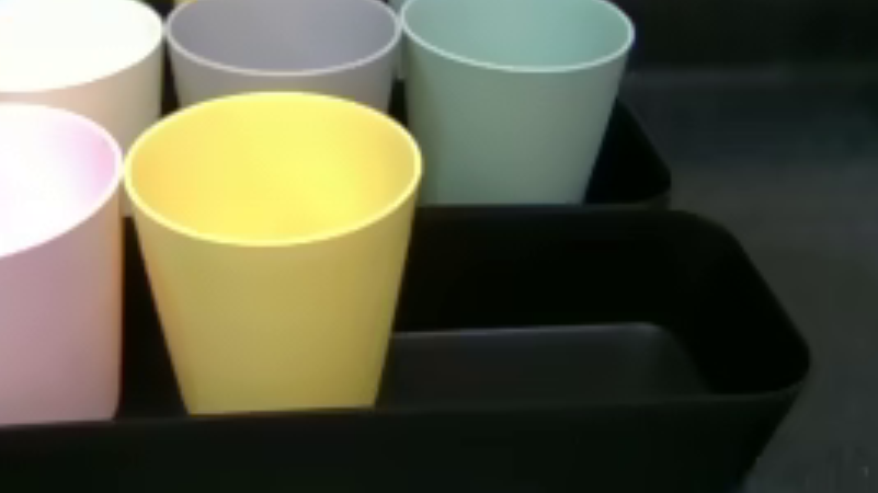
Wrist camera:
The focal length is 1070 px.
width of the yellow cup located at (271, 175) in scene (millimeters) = 62
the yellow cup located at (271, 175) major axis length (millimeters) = 88
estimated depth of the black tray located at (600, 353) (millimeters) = 342
